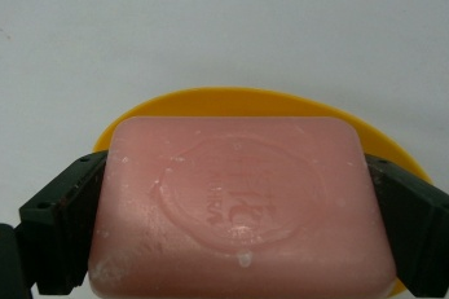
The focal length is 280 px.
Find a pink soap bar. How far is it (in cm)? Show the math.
Position in the image: (238, 216)
Edges: (99, 206), (379, 209)
Apparent size = sqrt((379 - 99)^2 + (209 - 206)^2) = 280 px
Real size: about 7.3 cm
Distance = focal length * real size / apparent size = 280 * 7.3 / 280 = 7.3 cm
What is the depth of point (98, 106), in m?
0.20
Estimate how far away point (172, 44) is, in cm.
20.0
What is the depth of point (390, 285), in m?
0.07
